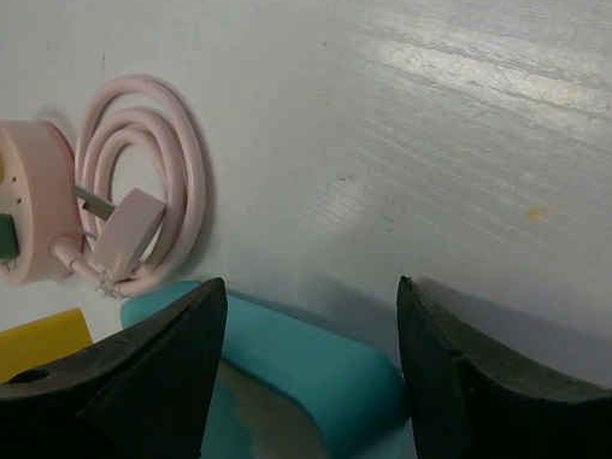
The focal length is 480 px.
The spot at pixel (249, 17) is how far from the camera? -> 176 millimeters.
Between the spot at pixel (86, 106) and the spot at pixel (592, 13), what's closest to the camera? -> The spot at pixel (592, 13).
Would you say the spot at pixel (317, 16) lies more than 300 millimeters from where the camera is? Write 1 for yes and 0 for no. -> 0
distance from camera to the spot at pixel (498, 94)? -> 122 millimeters, roughly.
